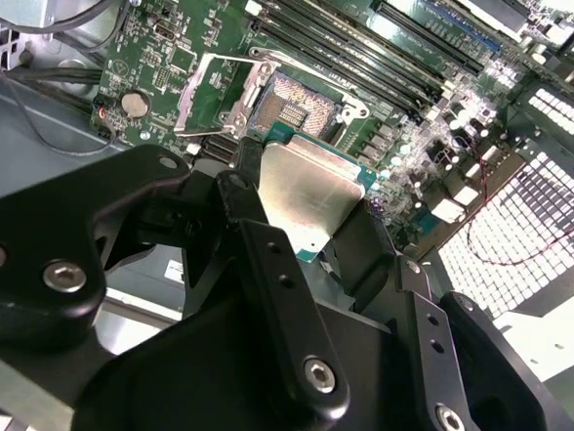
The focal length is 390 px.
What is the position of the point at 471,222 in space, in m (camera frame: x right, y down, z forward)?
(0.150, 0.005, 0.315)

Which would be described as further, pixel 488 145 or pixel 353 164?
pixel 488 145

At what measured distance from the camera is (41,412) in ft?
0.188

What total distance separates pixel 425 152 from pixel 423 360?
271mm

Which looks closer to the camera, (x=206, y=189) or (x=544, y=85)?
(x=206, y=189)

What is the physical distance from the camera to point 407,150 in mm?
314

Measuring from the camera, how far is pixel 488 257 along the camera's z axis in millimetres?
286

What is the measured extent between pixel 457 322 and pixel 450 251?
232 millimetres

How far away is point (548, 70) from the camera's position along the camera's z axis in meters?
0.214

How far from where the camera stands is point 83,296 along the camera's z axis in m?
0.060

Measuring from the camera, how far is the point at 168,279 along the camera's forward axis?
0.246 m

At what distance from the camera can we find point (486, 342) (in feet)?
0.334

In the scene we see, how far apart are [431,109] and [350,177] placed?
0.162 meters

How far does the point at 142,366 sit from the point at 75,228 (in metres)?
0.029

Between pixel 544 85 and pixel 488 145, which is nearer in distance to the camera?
pixel 544 85

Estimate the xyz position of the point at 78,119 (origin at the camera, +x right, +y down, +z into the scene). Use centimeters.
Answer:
(-17.3, -7.9, 31.3)

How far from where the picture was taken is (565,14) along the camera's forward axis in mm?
261

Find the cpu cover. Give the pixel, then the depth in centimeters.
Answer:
(207, 100), 29.8 centimeters
